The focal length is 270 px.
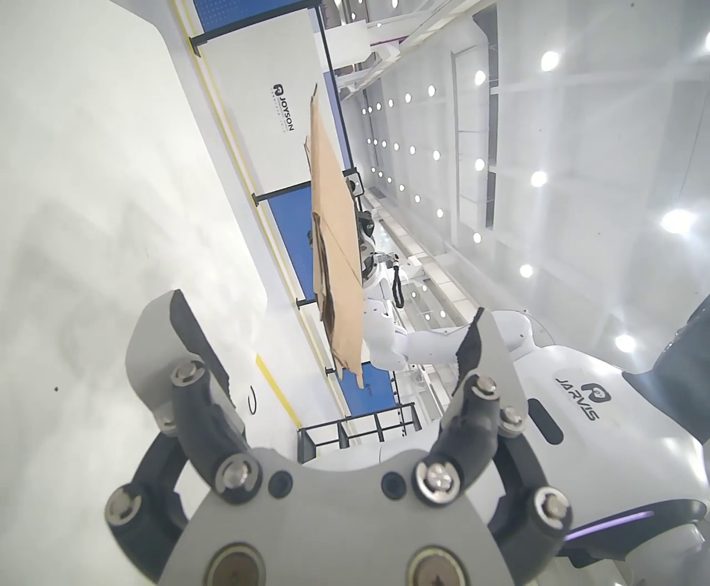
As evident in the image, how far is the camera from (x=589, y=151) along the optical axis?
3.077 m

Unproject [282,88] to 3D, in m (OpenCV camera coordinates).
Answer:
(-0.525, -1.919, 2.357)

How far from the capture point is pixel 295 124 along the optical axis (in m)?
2.523

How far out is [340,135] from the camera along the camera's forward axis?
2.654 meters

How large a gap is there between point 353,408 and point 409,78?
7.014 m

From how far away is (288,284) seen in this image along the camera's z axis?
3444mm

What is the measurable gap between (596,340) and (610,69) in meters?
3.494

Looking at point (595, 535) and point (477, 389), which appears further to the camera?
point (595, 535)

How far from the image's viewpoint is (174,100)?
44.3 cm

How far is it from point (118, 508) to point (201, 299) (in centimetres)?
37.5

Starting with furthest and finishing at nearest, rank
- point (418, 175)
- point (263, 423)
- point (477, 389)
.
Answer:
1. point (418, 175)
2. point (263, 423)
3. point (477, 389)

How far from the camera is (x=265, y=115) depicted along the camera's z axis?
2.473 meters

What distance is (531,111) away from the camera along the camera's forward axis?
357.5 centimetres

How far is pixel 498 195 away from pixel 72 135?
5565 mm

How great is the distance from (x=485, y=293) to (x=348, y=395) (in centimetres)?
354.8

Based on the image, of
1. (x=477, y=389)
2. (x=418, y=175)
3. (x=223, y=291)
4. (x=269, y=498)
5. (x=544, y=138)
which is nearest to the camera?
(x=269, y=498)

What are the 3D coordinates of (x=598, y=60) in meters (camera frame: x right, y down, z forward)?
(2.943, -2.687, 2.607)

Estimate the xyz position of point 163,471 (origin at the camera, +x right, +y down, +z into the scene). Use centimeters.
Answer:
(-5.0, 4.9, 7.2)

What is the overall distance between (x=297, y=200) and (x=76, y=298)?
293.3cm

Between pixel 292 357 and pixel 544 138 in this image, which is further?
pixel 544 138

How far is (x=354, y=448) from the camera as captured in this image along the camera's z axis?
52.0 centimetres

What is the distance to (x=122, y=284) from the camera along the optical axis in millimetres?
256

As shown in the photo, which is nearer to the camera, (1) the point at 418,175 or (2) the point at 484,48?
(2) the point at 484,48
